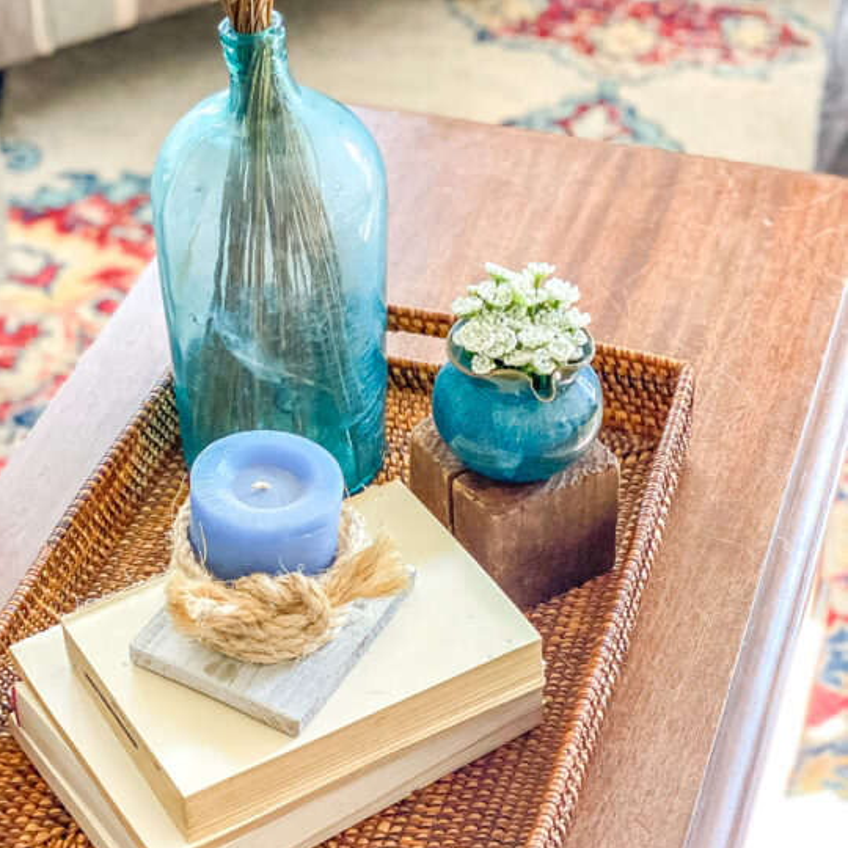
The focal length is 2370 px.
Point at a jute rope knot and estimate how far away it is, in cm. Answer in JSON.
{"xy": [278, 597], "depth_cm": 114.9}
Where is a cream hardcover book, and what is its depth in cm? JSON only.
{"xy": [154, 829], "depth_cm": 111.8}
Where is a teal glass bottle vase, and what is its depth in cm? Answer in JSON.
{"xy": [275, 261], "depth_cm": 126.9}
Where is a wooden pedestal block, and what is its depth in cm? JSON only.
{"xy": [523, 517], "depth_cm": 125.4}
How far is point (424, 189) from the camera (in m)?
1.622
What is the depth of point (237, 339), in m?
1.299
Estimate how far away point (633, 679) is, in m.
1.242
